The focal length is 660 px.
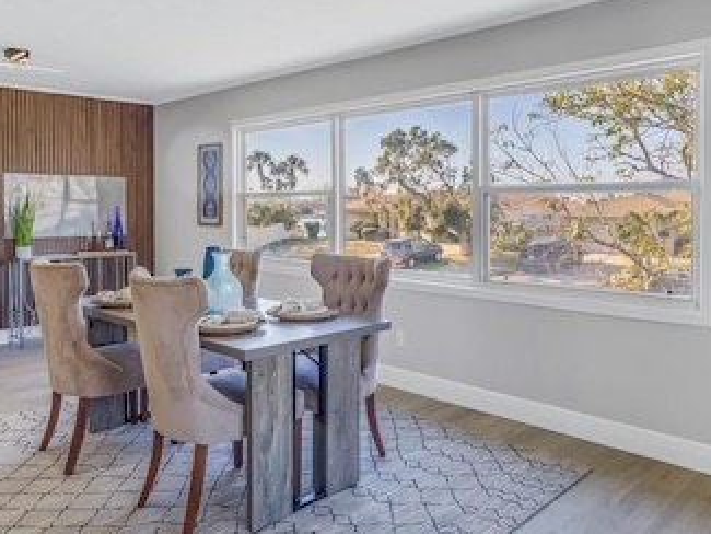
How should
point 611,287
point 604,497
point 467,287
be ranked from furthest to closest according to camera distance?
point 467,287, point 611,287, point 604,497

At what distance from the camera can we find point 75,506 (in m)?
3.00

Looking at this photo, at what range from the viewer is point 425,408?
171 inches

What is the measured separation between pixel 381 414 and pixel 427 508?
1299 millimetres

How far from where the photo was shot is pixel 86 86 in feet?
20.6

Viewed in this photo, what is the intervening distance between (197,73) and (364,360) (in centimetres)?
338

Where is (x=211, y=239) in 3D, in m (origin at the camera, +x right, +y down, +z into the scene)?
(-1.42, -0.28, 6.65)

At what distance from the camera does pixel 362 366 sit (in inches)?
131

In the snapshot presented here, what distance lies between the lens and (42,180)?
6.52 m

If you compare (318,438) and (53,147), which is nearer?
(318,438)

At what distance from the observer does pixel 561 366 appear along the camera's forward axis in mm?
3792

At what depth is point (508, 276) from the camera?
164 inches

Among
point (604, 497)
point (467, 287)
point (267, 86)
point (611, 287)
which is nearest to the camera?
point (604, 497)

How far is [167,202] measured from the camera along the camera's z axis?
7180mm

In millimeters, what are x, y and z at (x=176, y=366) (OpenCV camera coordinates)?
(-715, 397, 2715)

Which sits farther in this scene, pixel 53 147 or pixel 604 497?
pixel 53 147

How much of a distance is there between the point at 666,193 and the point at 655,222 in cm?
16

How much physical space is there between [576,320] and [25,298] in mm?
5166

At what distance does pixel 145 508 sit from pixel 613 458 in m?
2.30

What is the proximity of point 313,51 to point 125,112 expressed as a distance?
3110 mm

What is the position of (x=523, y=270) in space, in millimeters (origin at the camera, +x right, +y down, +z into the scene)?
(1055, 18, 4091)

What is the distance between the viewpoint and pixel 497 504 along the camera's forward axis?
294 centimetres

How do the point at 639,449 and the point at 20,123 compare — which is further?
the point at 20,123
